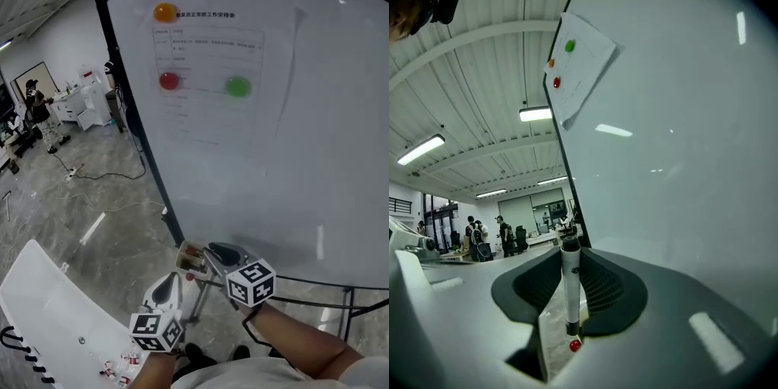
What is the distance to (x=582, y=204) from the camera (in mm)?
251

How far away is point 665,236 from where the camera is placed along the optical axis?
0.323ft

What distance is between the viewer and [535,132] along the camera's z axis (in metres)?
2.00

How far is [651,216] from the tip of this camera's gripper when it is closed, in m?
0.09

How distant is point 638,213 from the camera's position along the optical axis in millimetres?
127

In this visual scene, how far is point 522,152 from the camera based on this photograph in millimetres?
2431

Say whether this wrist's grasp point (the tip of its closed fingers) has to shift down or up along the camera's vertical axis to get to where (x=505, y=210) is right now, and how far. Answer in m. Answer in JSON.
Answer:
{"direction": "down", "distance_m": 0.550}

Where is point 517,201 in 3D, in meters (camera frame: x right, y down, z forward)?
(-2.389, 0.270, 3.743)

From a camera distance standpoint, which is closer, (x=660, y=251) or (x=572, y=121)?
(x=660, y=251)

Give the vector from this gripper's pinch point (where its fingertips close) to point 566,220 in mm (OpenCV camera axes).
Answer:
(-679, 995, 4482)

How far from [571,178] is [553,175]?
3690 mm

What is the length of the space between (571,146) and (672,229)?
233 millimetres

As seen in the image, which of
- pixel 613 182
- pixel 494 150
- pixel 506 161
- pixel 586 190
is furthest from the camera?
pixel 506 161

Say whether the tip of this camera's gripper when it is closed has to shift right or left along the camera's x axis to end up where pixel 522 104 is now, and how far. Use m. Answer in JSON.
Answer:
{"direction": "left", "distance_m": 0.878}

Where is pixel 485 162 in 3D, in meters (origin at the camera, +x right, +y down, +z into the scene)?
(-2.357, -0.763, 2.178)

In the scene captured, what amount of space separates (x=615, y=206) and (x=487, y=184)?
14.154 feet

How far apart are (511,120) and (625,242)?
2.24 metres

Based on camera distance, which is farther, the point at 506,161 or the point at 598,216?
the point at 506,161

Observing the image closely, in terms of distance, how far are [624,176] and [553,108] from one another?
1.039 ft

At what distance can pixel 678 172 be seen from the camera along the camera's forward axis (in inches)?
3.11

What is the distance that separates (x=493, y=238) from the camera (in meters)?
3.39

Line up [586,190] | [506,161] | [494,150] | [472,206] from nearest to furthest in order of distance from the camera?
[586,190]
[494,150]
[506,161]
[472,206]

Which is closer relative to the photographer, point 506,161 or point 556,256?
point 556,256

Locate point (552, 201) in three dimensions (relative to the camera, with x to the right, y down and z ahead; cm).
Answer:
(-114.6, 27.3, 416.9)

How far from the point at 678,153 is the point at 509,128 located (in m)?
2.38

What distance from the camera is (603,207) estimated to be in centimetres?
18.5

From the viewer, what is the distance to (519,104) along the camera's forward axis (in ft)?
4.19
